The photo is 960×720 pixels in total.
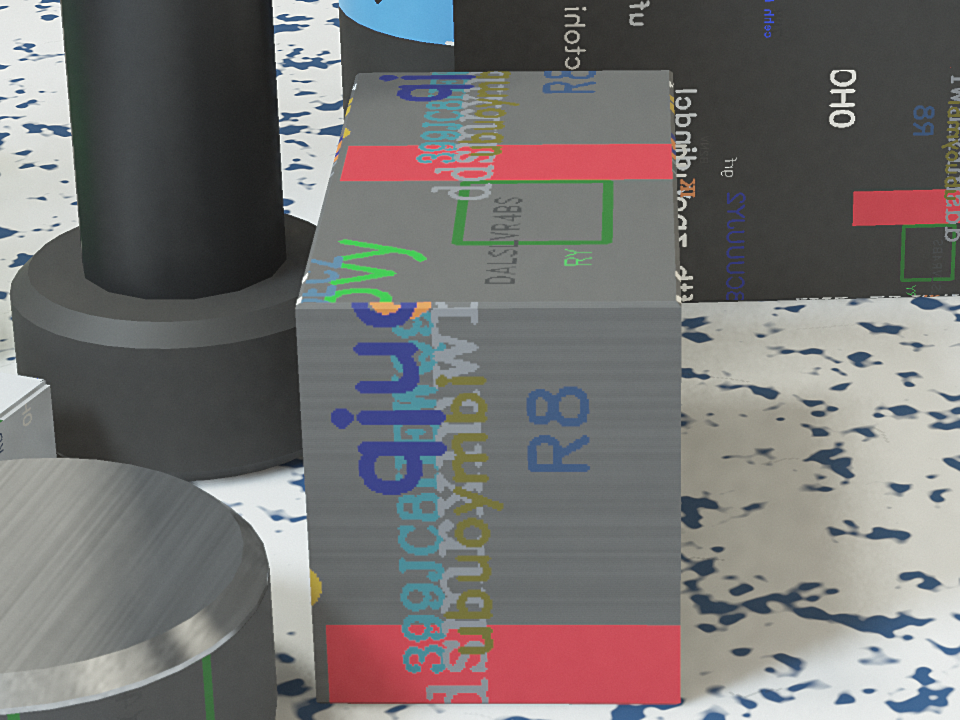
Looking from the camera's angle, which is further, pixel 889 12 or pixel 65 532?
pixel 889 12

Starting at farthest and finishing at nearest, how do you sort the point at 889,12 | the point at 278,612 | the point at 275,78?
the point at 889,12, the point at 275,78, the point at 278,612

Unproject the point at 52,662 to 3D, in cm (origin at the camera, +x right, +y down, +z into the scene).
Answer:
(-6.7, 4.7, 47.3)

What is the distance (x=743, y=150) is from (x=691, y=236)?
0.02m

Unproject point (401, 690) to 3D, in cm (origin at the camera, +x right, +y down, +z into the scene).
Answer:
(-1.4, 5.7, 52.6)

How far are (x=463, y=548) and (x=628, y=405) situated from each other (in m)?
0.04

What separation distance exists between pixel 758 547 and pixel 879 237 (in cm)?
12.6

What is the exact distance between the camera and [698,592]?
0.56m

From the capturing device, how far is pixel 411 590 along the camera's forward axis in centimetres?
51.8

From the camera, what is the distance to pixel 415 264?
51.1 centimetres

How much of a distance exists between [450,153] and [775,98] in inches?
5.06

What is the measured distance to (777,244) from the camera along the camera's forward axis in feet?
2.23

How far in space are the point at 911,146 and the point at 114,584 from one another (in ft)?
0.82

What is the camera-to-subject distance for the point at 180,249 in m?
0.60

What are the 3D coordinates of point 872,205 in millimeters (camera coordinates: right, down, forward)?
(88, -34, 677)

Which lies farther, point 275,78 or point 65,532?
point 275,78

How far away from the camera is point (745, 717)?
52.1cm

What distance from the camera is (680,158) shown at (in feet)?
2.21

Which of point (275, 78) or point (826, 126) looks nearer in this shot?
point (275, 78)

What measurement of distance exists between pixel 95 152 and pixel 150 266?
25 mm

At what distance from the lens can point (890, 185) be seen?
26.57 inches

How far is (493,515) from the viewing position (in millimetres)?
511

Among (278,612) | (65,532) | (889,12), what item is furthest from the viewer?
(889,12)
